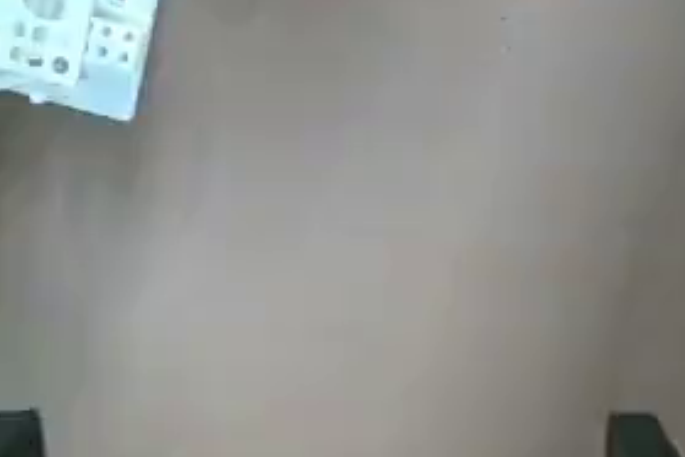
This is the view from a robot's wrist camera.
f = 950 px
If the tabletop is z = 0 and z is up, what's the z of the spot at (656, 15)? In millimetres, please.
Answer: about 0 mm
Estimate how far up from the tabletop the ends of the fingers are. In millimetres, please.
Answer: about 403 mm
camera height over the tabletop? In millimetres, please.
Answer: about 551 mm
